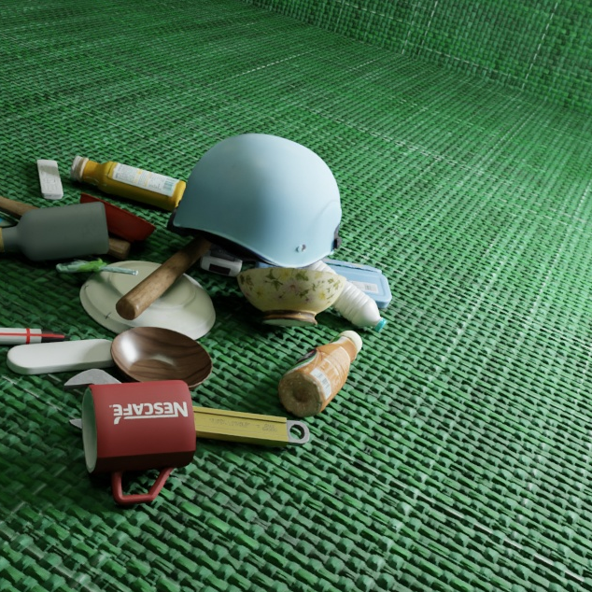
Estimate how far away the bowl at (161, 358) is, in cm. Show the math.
Edges: (110, 348), (212, 364)
Actual size ≈ 11.9 cm
Size in the image = √((212 - 110)² + (364 - 348)²) = 103 px
Focal length ≈ 860 px
Depth = focal length · actual size / size in the image = 860 · 11.9 / 103 = 99.4 cm
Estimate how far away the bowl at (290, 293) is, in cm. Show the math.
Edges: (236, 278), (345, 284)
Actual size ≈ 14.4 cm
Size in the image = √((345 - 236)² + (284 - 278)²) = 109 px
Depth = focal length · actual size / size in the image = 860 · 14.4 / 109 = 113.6 cm
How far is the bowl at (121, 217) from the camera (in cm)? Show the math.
Edges: (79, 198), (152, 232)
Actual size ≈ 11.8 cm
Size in the image = √((152 - 79)² + (232 - 198)²) = 81 px
Depth = focal length · actual size / size in the image = 860 · 11.8 / 81 = 125.3 cm
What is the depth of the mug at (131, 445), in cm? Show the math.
Edges: (138, 382), (138, 504)
Actual size ≈ 11.9 cm
Size in the image = 504 - 382 = 122 px
Depth = focal length · actual size / size in the image = 860 · 11.9 / 122 = 83.9 cm
